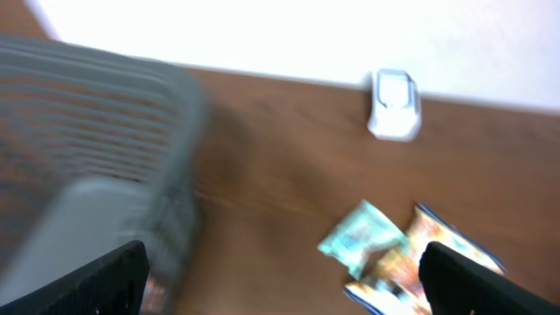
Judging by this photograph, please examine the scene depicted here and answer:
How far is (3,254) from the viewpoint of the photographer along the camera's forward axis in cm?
37.7

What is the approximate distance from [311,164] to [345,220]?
127mm

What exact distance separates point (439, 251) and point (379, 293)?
40.0 centimetres

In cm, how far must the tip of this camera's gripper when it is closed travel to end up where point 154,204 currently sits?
14.4

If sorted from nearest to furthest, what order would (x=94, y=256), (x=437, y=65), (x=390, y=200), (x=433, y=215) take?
1. (x=94, y=256)
2. (x=433, y=215)
3. (x=390, y=200)
4. (x=437, y=65)

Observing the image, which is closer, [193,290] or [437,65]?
[193,290]

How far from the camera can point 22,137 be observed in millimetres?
368

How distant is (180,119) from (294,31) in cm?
41.8

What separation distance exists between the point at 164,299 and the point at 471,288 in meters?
0.356

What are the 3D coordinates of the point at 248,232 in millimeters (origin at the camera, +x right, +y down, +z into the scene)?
(-56, 126, 480)

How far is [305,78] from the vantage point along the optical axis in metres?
0.680

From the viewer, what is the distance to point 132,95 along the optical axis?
0.301m

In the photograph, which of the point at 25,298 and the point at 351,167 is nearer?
the point at 25,298

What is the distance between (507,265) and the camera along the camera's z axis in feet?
1.558

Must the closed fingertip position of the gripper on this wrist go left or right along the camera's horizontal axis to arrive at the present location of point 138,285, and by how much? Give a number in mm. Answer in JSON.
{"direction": "left", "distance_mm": 49}

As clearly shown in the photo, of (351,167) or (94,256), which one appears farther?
(351,167)

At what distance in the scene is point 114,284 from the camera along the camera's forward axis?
0.083 m

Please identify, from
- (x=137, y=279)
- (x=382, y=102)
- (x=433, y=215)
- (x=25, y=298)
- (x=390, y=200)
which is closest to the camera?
(x=25, y=298)

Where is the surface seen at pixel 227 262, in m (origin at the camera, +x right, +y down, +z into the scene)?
(-0.088, 0.166, 0.451)

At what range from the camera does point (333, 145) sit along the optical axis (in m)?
0.586

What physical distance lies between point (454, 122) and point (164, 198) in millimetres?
655

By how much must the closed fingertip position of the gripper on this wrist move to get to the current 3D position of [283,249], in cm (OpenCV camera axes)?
(0.3, 11.8, 37.3)

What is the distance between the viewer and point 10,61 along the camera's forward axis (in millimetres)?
293

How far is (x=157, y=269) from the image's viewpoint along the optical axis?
282mm

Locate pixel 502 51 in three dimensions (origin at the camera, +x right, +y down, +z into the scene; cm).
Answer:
(44.9, -21.7, 57.2)

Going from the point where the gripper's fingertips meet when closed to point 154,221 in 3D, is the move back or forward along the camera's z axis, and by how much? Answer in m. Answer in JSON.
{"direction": "forward", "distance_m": 0.114}

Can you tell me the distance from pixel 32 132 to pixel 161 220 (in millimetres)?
267
